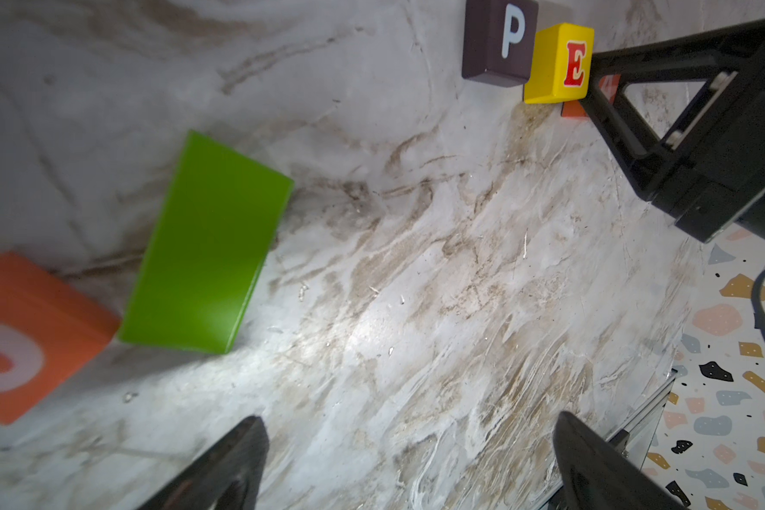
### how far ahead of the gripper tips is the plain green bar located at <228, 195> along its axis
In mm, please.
22mm

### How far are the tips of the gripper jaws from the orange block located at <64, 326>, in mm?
98mm

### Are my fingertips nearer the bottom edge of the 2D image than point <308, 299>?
yes

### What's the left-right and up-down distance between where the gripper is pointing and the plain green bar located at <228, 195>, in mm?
53mm to the left, 66mm up

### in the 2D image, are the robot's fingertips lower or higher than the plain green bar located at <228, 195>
lower

